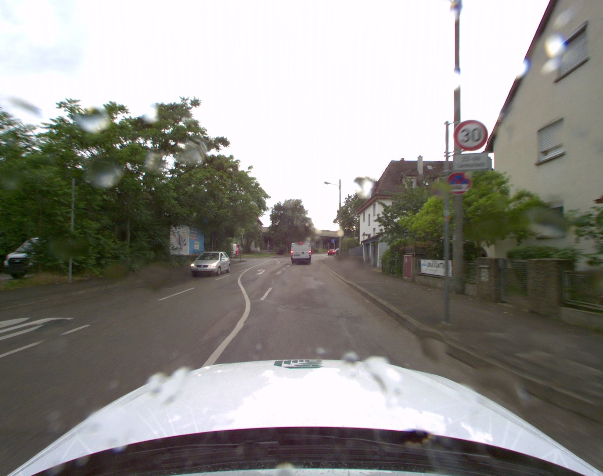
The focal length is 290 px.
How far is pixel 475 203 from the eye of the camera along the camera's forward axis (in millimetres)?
8920

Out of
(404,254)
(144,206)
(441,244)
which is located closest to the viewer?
(441,244)

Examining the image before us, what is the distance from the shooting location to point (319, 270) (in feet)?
68.5

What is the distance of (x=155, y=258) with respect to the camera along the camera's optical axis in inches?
747

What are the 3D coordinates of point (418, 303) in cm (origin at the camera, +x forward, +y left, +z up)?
(729, -289, -162)

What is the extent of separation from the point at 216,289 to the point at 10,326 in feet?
20.0

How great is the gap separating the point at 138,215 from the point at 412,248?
14.3m

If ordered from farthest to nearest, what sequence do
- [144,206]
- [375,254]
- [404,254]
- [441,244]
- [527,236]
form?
[375,254] > [144,206] > [404,254] > [441,244] > [527,236]

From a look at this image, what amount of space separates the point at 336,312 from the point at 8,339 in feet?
20.7

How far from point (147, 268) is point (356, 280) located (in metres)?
12.4

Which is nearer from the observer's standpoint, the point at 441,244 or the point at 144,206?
the point at 441,244

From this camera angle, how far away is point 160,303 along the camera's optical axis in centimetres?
822

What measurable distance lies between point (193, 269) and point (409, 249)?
585 inches

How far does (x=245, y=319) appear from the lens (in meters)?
6.35

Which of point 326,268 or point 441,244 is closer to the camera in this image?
point 441,244

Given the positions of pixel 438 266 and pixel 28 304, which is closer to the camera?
pixel 28 304

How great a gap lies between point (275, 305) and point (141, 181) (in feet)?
37.7

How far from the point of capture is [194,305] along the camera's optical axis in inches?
316

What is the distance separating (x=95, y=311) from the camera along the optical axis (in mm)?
7240

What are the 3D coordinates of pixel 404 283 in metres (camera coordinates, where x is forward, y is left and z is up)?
(12.20, -4.24, -1.85)

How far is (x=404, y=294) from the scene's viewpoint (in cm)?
876

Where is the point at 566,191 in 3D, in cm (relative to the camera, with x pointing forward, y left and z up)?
(1001, -877, 150)

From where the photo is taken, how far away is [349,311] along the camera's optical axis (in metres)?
7.25
